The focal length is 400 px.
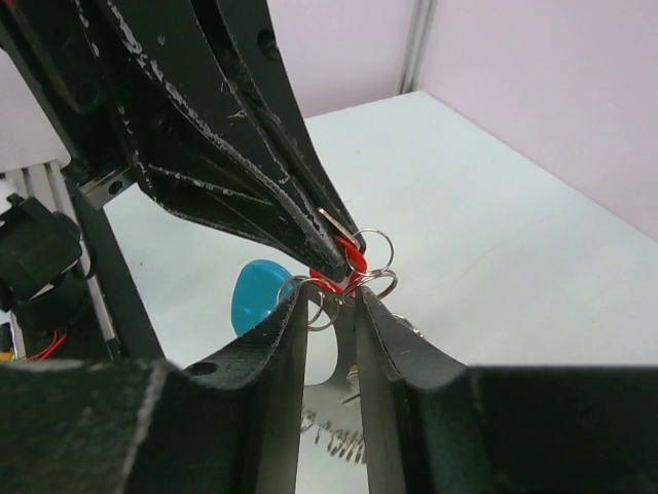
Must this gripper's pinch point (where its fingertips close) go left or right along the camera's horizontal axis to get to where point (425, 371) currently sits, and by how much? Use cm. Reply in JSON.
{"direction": "right", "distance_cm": 1.8}

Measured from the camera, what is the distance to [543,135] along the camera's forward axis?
28.28 inches

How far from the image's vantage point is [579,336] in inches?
19.21

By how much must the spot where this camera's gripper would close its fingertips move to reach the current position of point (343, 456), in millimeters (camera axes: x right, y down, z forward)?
(11, 176, 222)

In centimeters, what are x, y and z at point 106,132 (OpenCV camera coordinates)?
(-8.0, -4.1, 14.0)

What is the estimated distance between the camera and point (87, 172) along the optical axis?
5.68 inches

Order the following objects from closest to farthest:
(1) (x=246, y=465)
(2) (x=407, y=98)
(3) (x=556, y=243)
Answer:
(1) (x=246, y=465), (3) (x=556, y=243), (2) (x=407, y=98)

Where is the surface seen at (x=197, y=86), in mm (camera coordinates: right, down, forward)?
(-38, -45, 111)

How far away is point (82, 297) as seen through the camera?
43.1 centimetres

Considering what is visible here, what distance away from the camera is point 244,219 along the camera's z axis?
15.8 centimetres

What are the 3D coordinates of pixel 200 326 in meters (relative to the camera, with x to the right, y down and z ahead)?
(-0.148, 0.087, 0.449)

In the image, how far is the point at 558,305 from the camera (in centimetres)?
51.8

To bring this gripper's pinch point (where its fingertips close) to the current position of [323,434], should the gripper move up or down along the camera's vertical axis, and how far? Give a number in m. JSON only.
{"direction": "down", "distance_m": 0.160}

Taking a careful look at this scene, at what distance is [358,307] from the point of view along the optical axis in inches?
5.06

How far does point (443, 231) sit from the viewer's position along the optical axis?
594 millimetres

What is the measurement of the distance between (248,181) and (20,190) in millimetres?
606

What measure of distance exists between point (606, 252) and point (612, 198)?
12.5 centimetres

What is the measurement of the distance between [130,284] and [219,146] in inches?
16.60

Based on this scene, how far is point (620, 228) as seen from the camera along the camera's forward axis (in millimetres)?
638

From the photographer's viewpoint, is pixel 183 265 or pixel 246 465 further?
pixel 183 265

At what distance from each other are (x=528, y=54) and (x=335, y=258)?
71.7cm

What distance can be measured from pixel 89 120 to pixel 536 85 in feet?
2.464

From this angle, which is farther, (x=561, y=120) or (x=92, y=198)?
(x=561, y=120)

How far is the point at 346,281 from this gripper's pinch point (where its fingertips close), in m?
0.010

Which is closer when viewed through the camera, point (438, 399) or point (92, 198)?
point (438, 399)

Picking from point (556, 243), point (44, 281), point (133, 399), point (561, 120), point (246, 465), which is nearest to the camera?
point (133, 399)

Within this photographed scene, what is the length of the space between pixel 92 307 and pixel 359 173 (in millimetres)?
429
